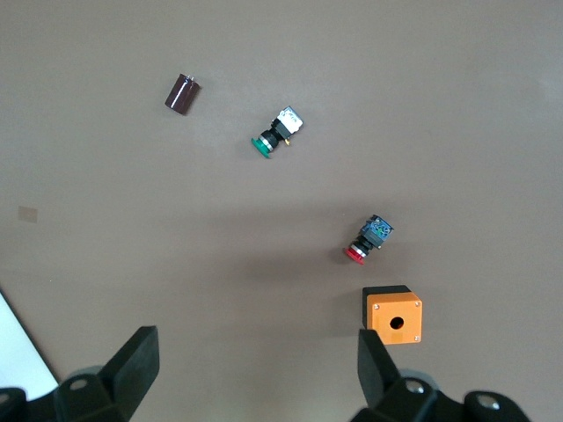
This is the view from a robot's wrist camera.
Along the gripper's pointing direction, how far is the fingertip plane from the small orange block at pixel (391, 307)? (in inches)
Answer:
About 13.5 inches
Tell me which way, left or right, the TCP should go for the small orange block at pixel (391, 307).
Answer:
Right
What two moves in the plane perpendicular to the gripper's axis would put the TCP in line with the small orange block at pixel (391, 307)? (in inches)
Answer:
7.1 inches right, 5.0 inches down
